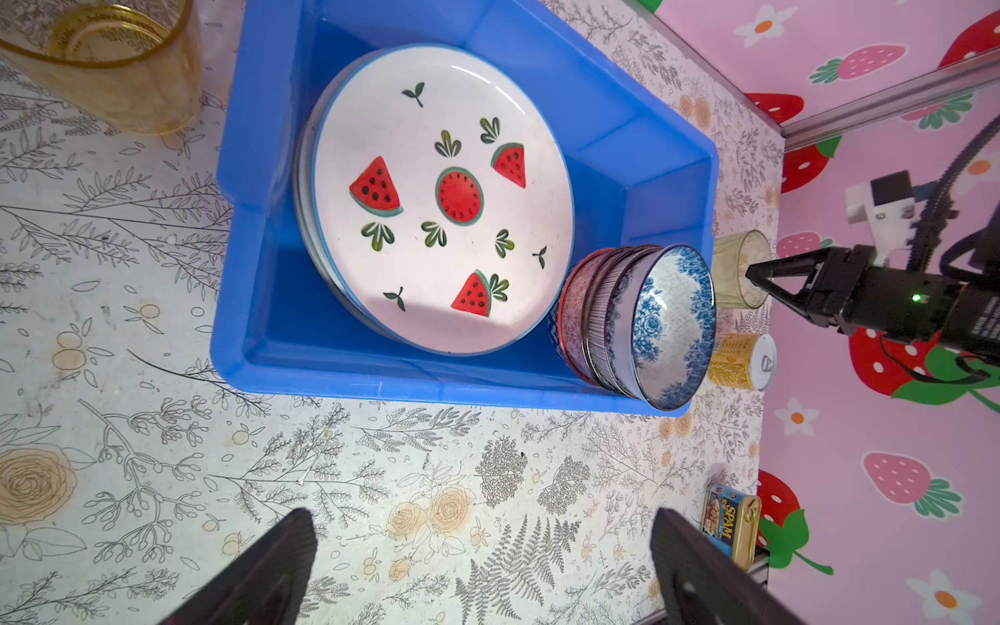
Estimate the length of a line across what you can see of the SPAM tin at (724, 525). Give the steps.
Actual size ≈ 7.8 cm
Opposite edges: (702, 522), (757, 531)
Apparent size = √((757 - 702)² + (531 - 522)²) = 56 px
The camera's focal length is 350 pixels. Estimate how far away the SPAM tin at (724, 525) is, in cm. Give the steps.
Distance from the camera = focal length × actual size / apparent size = 350 × 7.8 / 56 = 48.8 cm
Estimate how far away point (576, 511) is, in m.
0.399
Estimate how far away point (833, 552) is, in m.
0.576
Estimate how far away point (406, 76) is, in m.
0.243
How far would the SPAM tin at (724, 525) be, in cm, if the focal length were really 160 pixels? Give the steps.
Distance from the camera = focal length × actual size / apparent size = 160 × 7.8 / 56 = 22.3 cm
